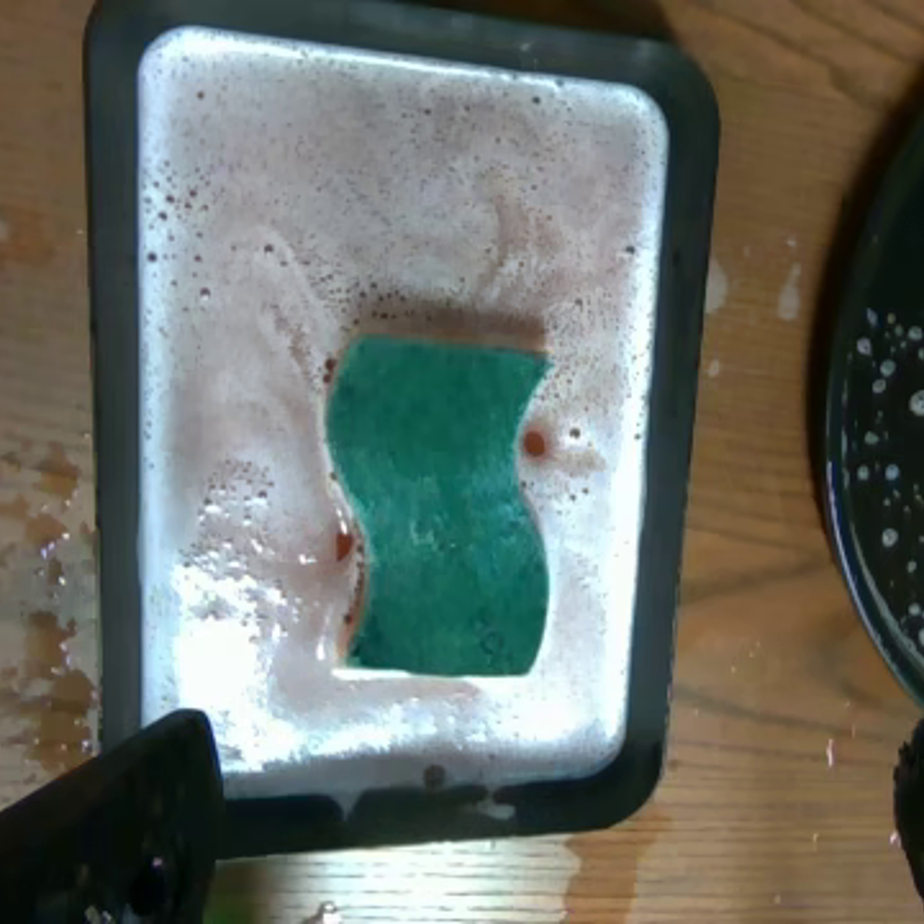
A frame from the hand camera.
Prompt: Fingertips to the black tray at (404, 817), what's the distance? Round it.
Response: 23 centimeters

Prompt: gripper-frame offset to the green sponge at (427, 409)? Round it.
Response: left: 4 centimeters, down: 3 centimeters, forward: 18 centimeters

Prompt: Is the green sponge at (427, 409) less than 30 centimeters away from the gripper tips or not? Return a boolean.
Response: true

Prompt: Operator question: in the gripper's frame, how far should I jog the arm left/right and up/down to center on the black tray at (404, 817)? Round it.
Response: left: 6 centimeters, down: 17 centimeters

